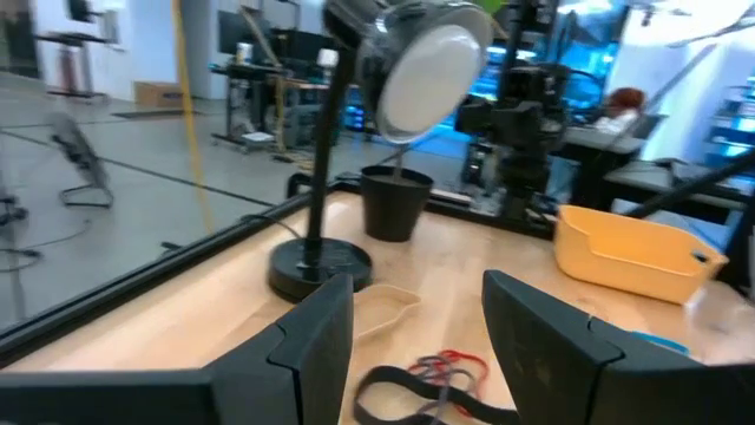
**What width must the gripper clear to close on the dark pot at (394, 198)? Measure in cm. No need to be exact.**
9 centimetres.

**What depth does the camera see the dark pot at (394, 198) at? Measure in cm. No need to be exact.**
57 centimetres.

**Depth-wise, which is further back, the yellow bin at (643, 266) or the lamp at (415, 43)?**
The yellow bin.

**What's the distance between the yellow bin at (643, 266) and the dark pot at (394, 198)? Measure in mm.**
364 millimetres.

